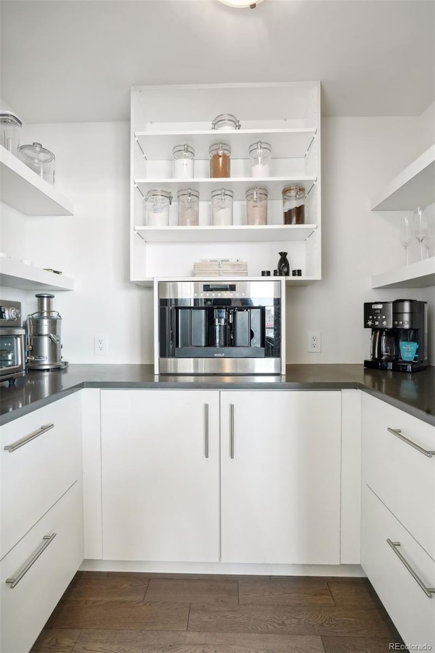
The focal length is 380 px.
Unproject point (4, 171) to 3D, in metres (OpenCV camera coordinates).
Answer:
(-0.85, -0.62, 1.52)

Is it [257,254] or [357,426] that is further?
[257,254]

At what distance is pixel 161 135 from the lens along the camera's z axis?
1811 millimetres

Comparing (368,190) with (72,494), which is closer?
(72,494)

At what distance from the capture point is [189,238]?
2006 millimetres

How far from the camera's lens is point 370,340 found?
2.01 metres

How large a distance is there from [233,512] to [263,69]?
191 cm

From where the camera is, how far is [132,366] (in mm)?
2002

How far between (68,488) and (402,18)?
216 cm

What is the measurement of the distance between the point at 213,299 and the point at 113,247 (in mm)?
773

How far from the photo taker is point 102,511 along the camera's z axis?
1524 millimetres

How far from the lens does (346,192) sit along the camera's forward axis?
2084 mm

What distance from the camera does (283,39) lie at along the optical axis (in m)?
1.54

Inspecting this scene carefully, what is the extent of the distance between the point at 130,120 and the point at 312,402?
1.75 metres

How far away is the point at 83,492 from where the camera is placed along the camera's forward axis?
152cm

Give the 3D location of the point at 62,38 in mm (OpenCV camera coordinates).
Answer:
(-627, -1162, 1528)

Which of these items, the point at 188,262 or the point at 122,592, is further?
the point at 188,262

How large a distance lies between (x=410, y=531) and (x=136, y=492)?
0.98m

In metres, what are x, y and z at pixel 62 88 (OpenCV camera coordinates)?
(-0.74, -1.15, 1.82)

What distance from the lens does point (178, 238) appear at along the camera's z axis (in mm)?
2012

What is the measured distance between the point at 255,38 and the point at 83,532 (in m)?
2.11
